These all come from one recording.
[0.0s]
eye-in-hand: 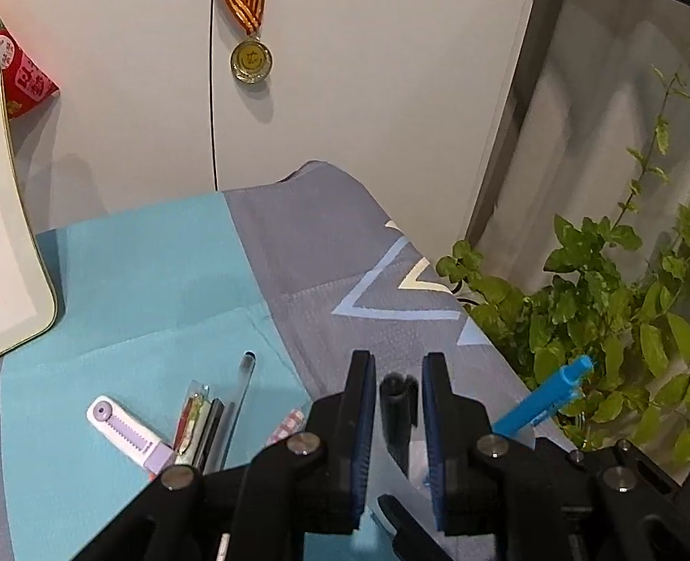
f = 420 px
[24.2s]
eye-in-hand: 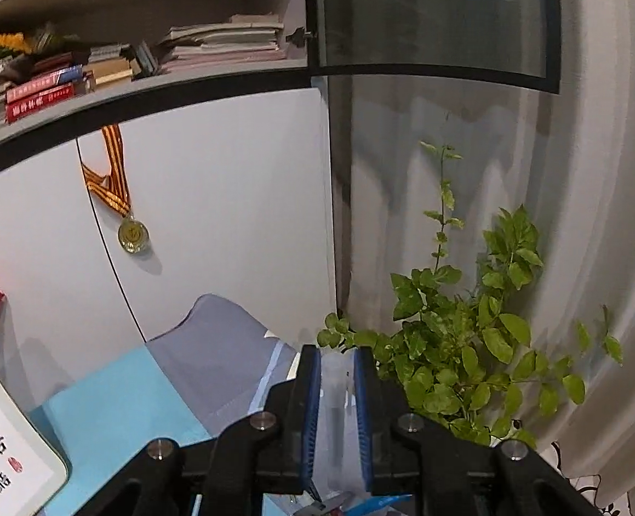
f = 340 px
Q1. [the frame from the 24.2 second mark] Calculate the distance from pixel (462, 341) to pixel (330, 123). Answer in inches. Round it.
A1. 22 in.

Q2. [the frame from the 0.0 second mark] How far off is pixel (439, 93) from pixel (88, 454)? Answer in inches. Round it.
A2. 27 in.

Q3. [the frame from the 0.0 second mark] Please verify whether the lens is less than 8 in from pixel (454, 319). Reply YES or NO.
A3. NO.

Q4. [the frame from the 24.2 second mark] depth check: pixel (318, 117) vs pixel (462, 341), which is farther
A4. Pixel (318, 117).

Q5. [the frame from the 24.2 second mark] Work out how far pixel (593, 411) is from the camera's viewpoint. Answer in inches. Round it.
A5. 20 in.

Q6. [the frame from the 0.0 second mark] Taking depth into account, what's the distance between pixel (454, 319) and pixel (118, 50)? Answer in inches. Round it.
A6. 21 in.

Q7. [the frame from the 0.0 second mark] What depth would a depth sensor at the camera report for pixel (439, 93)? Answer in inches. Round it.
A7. 25 in.

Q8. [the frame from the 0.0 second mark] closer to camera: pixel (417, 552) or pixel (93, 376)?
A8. Pixel (417, 552).

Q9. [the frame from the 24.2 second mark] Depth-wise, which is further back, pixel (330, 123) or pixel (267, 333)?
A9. Pixel (330, 123).

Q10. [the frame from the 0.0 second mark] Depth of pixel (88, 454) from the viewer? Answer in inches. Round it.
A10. 9 in.

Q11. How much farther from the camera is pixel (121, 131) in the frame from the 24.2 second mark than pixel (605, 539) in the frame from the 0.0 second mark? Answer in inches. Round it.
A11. 16 in.

